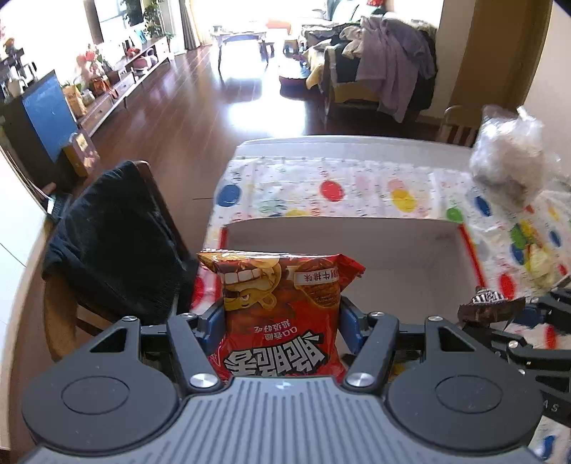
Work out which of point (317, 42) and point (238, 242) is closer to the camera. point (238, 242)
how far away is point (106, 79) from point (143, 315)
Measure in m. 2.63 meters
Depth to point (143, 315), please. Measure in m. 0.50 meters
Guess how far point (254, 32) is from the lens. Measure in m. 2.42 meters
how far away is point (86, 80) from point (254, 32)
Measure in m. 1.92 meters
